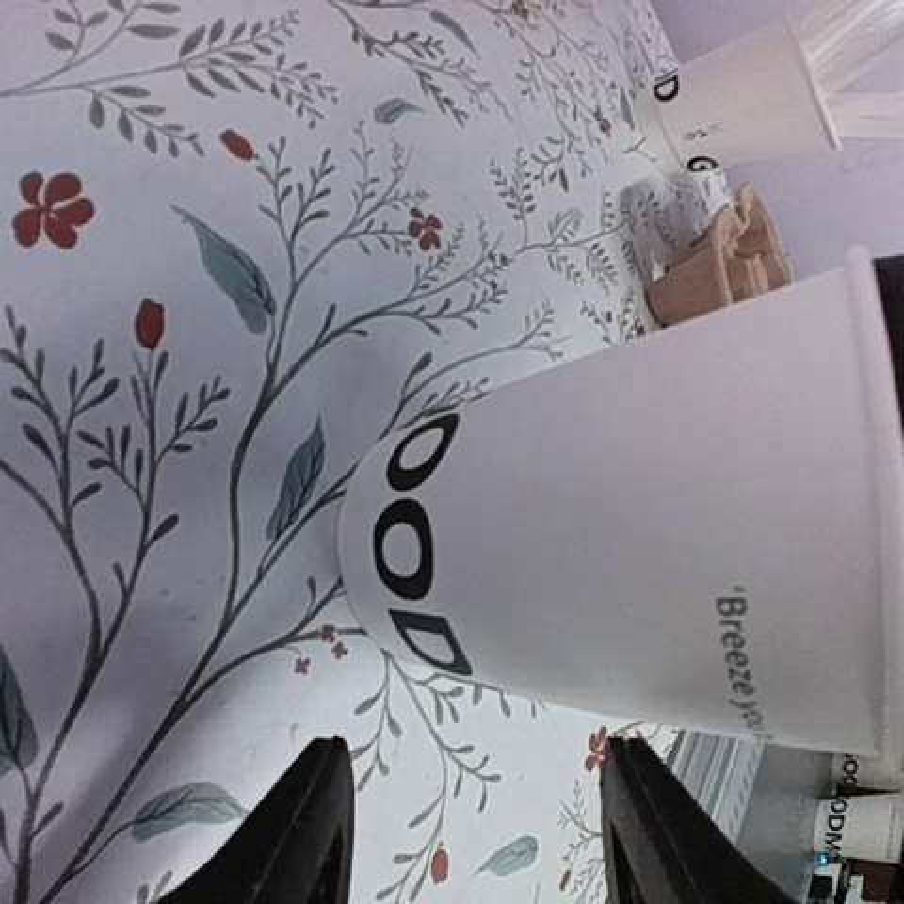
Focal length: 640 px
### How far the fingers are from the cup @ (739, 104)?
about 35 cm

